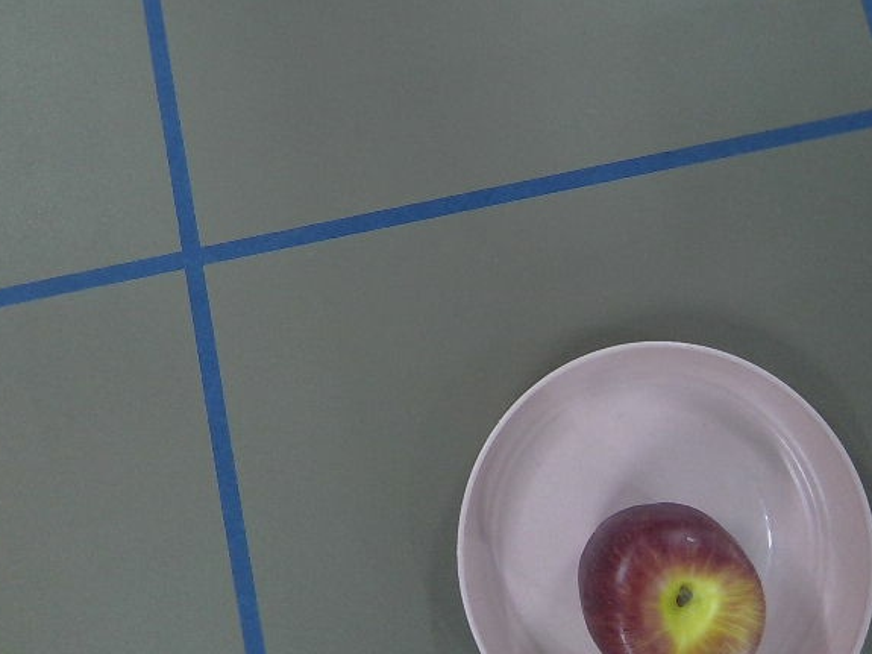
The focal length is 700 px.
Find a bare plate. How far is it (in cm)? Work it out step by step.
Pixel: (639, 422)
Edge pixels: (464, 498), (865, 498)
Apparent size = 865 - 464 = 401 px
Physical size ≈ 19.3 cm
Distance = focal length * physical size / apparent size = 700 * 19.3 / 401 = 33.7 cm
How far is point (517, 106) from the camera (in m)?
0.39
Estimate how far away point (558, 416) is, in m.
0.36
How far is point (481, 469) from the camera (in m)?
0.34
